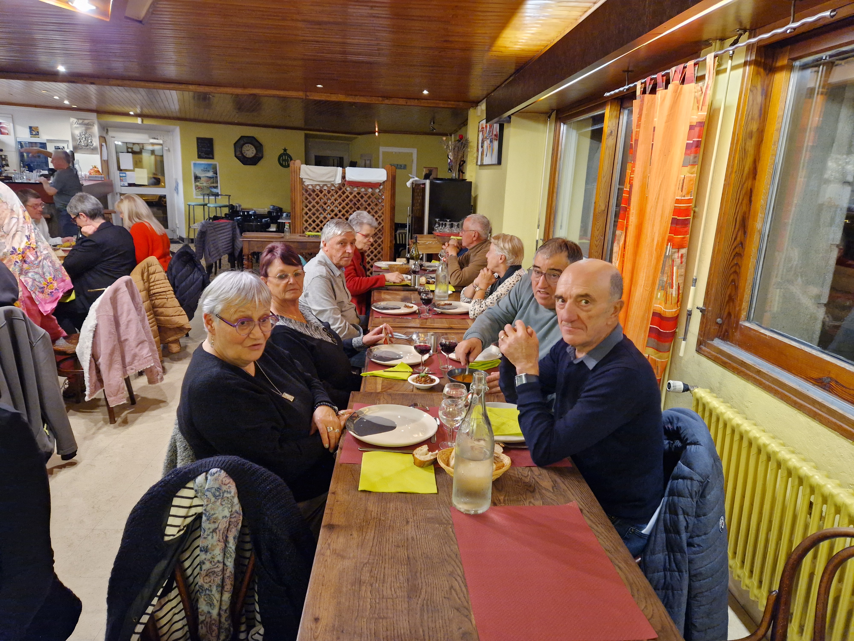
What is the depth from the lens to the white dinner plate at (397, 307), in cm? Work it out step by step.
Edges: (371, 307), (418, 307)
True size parallel to the image plane ~ 28.6 cm
Size in pixels = 418 - 371 = 47 px
Focal length ~ 530 px
Distance from the camera = focal length * true size / size in pixels = 530 * 28.6 / 47 = 322.5 cm
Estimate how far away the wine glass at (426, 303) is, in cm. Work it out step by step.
Edges: (425, 286), (426, 317)
True size parallel to the image plane ~ 17.9 cm
Size in pixels = sqrt((426 - 425)**2 + (317 - 286)**2) = 31 px
Distance from the camera = focal length * true size / size in pixels = 530 * 17.9 / 31 = 306.0 cm
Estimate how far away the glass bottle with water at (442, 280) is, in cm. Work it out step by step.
Edges: (443, 252), (439, 302)
True size parallel to the image plane ~ 33.8 cm
Size in pixels = sqrt((443 - 439)**2 + (302 - 252)**2) = 50 px
Distance from the camera = focal length * true size / size in pixels = 530 * 33.8 / 50 = 358.3 cm
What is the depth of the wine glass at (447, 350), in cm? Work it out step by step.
Edges: (449, 335), (446, 370)
True size parallel to the image plane ~ 13.9 cm
Size in pixels = sqrt((449 - 446)**2 + (370 - 335)**2) = 35 px
Distance from the camera = focal length * true size / size in pixels = 530 * 13.9 / 35 = 210.5 cm
